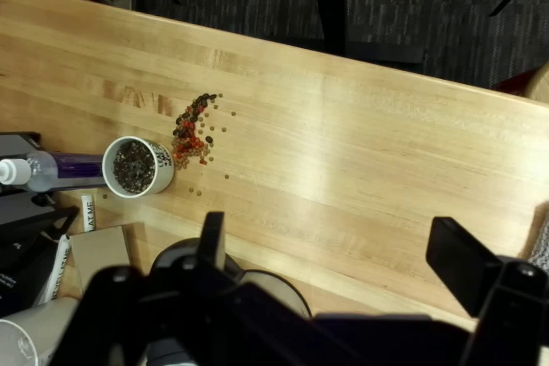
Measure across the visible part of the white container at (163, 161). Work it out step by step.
Physical span ≈ 9.3 cm
Edges: (102, 167), (174, 167)
Span in pixels = 174 - 102 = 72 px
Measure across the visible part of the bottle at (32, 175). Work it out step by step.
Physical span ≈ 4.3 cm
Edges: (31, 152), (34, 191)
Span in pixels = sqrt((34 - 31)^2 + (191 - 152)^2) = 39 px
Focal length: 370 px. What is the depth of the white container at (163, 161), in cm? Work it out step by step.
Depth = focal length * physical span / span in pixels = 370 * 9.3 / 72 = 47.8 cm
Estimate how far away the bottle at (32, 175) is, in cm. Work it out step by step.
Depth = focal length * physical span / span in pixels = 370 * 4.3 / 39 = 40.8 cm
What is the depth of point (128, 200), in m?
0.55
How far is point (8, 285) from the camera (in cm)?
57.0
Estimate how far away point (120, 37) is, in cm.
54.1
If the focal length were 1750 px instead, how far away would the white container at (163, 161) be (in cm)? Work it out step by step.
Depth = focal length * physical span / span in pixels = 1750 * 9.3 / 72 = 226.0 cm
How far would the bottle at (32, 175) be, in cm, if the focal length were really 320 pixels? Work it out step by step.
Depth = focal length * physical span / span in pixels = 320 * 4.3 / 39 = 35.3 cm
